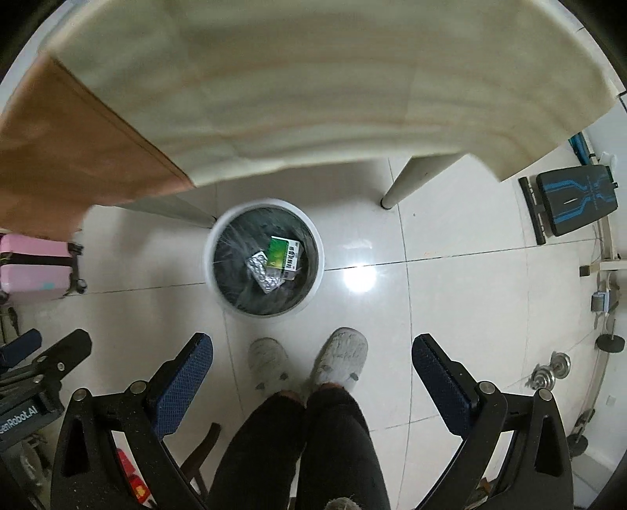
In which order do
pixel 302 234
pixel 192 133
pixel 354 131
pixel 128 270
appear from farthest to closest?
pixel 128 270, pixel 302 234, pixel 354 131, pixel 192 133

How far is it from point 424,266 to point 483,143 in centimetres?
54.2

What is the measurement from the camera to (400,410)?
688mm

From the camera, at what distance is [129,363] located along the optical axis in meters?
0.722

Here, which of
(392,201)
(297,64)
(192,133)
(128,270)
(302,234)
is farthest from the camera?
(128,270)

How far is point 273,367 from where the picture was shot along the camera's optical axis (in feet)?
2.146

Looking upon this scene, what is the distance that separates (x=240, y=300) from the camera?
0.507 metres

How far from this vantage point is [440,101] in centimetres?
15.0

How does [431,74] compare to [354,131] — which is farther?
[354,131]

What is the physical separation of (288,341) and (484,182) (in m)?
0.917

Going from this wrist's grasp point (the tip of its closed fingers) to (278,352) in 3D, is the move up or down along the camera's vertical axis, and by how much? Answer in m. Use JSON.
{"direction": "down", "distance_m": 0.216}

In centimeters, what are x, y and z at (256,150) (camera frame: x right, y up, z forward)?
(-5.6, 12.1, 22.7)

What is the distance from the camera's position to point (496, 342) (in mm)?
685

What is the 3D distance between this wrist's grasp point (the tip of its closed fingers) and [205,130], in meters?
0.188

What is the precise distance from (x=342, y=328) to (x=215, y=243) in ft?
1.427

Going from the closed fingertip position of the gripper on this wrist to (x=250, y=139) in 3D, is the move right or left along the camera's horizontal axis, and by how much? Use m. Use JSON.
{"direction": "left", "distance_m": 0.058}

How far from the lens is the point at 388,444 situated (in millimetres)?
685

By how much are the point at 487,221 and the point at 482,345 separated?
17.93 inches

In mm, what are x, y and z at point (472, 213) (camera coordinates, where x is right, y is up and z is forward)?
(575, 187, 703)

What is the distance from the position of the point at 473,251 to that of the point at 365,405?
2.096 feet

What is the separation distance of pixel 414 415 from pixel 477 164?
96.4 cm

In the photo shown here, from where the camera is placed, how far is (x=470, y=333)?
27.20 inches

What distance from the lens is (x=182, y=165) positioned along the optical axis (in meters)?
0.225

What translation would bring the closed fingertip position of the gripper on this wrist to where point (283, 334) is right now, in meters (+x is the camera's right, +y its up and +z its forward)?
(-0.083, -0.172, 0.581)

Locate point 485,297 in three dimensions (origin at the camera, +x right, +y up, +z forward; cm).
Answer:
(62.7, -11.4, 69.2)

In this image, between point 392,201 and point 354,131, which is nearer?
point 354,131

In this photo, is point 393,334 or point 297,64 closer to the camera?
point 297,64
